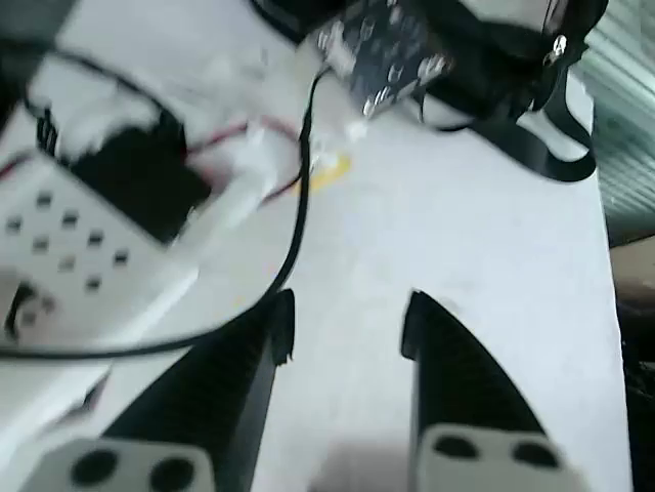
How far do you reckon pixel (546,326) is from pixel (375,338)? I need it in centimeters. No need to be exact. 21
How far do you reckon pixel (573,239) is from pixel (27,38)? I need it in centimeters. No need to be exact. 54
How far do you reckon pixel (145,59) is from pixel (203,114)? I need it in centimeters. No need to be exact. 5
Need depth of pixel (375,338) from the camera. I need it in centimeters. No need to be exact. 35
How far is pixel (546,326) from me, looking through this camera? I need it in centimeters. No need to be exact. 46
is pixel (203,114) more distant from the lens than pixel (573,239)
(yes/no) No.
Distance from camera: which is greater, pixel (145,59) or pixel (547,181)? pixel (547,181)
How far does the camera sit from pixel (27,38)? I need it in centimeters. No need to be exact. 29
